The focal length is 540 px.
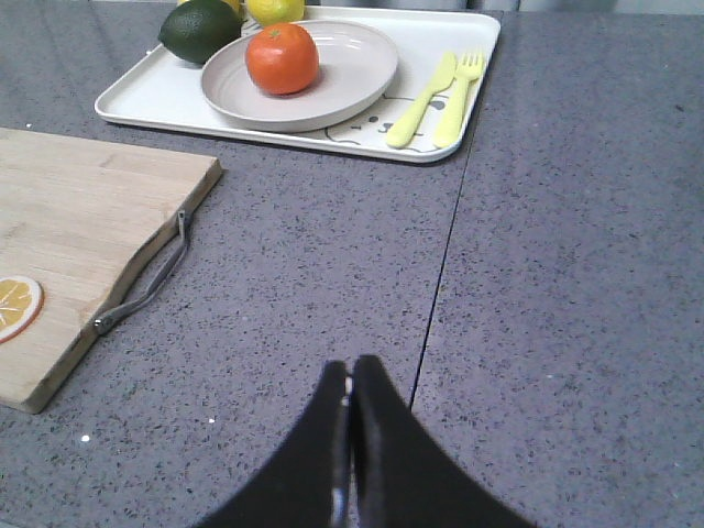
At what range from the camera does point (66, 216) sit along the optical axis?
1.419 feet

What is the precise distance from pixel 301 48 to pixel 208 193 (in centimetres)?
16.9

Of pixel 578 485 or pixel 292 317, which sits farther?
pixel 292 317

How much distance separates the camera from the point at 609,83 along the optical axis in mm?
522

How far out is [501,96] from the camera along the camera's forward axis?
52.3cm

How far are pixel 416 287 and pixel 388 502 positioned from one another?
30.7 cm

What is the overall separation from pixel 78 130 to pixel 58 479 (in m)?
0.367

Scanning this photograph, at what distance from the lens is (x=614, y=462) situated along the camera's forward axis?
0.280 m

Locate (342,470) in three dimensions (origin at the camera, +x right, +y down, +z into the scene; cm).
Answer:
(-0.1, 3.0, 7.5)

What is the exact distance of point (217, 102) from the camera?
0.536 metres

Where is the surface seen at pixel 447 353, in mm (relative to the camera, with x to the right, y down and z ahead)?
(60, 63, 332)

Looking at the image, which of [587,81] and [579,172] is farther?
[587,81]

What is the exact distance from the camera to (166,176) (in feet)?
1.496

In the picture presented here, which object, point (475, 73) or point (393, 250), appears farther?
point (475, 73)

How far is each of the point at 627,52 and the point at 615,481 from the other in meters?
0.452

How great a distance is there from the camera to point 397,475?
0.071m

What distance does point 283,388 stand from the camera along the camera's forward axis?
0.325 m

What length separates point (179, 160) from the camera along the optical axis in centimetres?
47.1

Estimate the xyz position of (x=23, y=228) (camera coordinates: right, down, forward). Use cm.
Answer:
(-25.5, -1.8, 42.8)

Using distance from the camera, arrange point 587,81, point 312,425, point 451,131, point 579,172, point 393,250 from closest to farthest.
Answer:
point 312,425
point 393,250
point 579,172
point 451,131
point 587,81

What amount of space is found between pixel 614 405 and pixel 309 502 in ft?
0.934

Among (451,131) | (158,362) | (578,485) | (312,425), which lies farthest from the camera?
(451,131)

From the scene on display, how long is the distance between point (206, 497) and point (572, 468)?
7.49 inches
